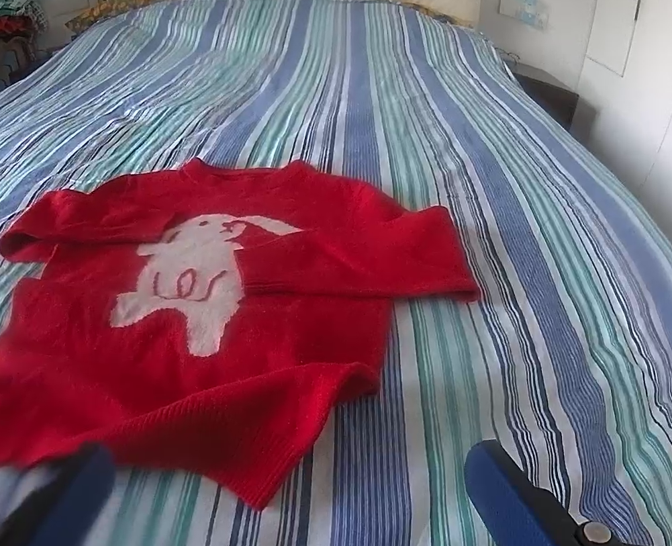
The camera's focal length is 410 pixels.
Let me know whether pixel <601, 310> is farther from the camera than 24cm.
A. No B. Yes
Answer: B. Yes
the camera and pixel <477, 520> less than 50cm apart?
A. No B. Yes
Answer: B. Yes
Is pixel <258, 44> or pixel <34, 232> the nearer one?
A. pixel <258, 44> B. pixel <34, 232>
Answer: B. pixel <34, 232>
